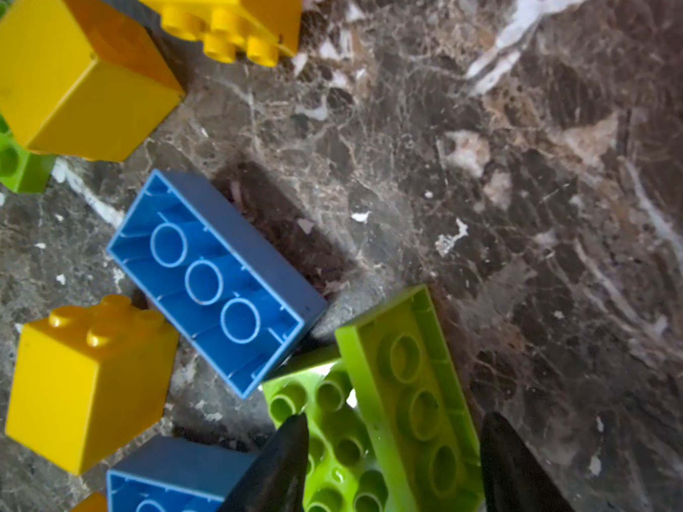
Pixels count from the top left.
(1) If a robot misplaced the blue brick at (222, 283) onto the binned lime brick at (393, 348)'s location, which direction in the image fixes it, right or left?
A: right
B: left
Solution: B
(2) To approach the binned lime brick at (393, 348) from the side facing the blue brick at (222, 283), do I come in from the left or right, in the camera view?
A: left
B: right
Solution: A
